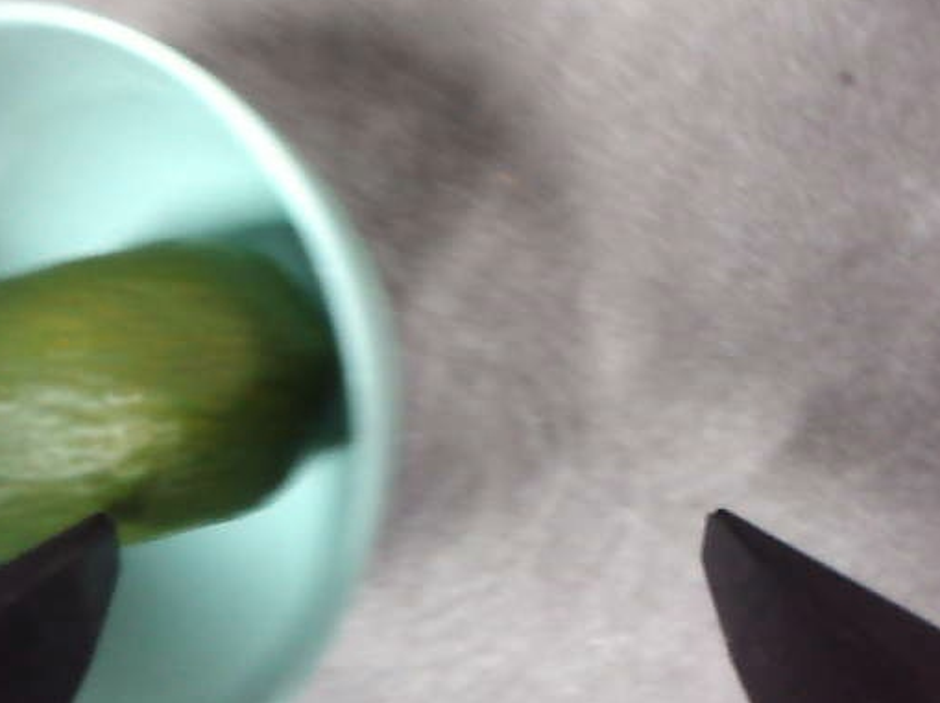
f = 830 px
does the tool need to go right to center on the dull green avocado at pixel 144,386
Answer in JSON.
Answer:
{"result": false}
